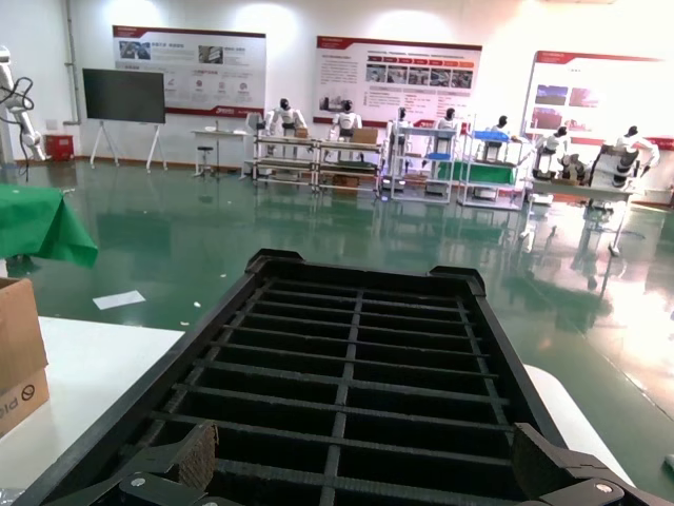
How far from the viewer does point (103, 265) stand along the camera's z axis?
2.969 metres

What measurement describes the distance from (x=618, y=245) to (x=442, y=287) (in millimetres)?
4950

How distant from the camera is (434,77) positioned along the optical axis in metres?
5.897

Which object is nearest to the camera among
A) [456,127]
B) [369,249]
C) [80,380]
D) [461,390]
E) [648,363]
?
[461,390]

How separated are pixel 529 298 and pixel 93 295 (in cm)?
290.4

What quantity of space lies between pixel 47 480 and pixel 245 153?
251.74 inches

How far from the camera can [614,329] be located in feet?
8.587

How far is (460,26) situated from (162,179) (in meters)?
4.839

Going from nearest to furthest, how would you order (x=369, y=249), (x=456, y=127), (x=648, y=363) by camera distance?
(x=648, y=363)
(x=369, y=249)
(x=456, y=127)

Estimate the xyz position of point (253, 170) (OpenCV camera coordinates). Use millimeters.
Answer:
(-1302, -1293, 6255)

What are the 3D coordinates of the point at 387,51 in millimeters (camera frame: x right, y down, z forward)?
(684, -2927, 5879)

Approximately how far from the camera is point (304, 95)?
6.151 m

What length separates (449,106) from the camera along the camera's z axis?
5.964m

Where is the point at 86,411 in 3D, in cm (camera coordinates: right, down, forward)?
(-31.7, 19.6, 51.3)

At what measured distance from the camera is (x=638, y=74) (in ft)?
18.204

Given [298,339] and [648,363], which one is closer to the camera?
[298,339]

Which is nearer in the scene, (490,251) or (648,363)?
(648,363)

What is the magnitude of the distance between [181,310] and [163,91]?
4.938 meters

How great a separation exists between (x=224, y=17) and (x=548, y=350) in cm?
612.0

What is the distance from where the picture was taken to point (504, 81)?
5.803 m

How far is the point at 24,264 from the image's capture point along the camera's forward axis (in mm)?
2869

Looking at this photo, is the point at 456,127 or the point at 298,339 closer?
the point at 298,339

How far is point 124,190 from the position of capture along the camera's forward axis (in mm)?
5326
